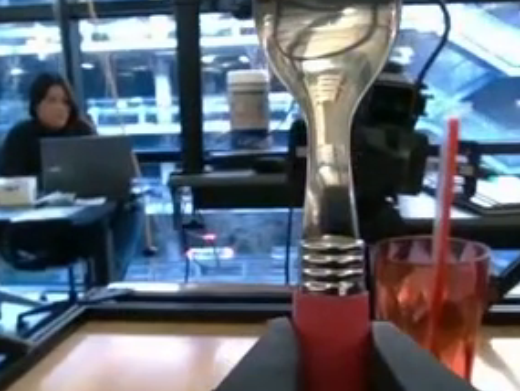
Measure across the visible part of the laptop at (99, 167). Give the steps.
True size ≈ 35.3 cm
Endpoints: (42, 167), (134, 167)
Size in the image = 134 − 42 = 92 px
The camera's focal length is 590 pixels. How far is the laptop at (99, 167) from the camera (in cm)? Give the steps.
Distance = focal length × true size ÷ size in the image = 590 × 35.3 ÷ 92 = 226.4 cm
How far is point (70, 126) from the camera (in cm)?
266.0
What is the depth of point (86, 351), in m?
0.691
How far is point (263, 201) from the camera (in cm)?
112.7
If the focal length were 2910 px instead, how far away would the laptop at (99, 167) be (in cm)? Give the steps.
Distance = focal length × true size ÷ size in the image = 2910 × 35.3 ÷ 92 = 1116.6 cm
